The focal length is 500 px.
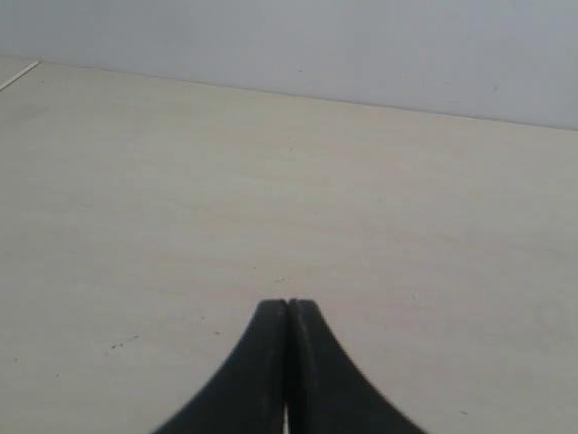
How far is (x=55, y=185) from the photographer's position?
46.0 cm

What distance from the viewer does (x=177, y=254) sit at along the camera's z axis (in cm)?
40.0

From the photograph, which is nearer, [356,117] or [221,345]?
[221,345]

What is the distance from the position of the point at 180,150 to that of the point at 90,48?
0.244 metres

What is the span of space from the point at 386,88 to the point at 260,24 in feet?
0.586

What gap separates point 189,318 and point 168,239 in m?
0.089

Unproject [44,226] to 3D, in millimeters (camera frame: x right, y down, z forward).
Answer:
(-201, 7, 414)

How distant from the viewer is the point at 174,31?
62.3cm

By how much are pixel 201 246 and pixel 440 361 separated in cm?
20.0

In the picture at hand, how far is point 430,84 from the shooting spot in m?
0.633

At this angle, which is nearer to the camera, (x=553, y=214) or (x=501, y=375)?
(x=501, y=375)

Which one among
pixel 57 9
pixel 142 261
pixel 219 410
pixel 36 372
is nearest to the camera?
pixel 219 410

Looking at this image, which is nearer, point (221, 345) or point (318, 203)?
point (221, 345)

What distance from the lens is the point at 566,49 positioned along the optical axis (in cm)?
58.4

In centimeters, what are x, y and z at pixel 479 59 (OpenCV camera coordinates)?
(23.0, -19.0, 60.3)

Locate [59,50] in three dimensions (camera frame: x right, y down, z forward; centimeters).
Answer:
(-30.4, -22.1, 66.1)

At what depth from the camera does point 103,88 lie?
634mm

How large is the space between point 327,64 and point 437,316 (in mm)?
375

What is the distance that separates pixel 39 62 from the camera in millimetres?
678

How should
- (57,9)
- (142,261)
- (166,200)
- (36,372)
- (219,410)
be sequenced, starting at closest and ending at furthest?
(219,410), (36,372), (142,261), (166,200), (57,9)

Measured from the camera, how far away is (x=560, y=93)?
622 mm

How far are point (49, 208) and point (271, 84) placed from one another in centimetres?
33.5

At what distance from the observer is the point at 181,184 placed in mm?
479
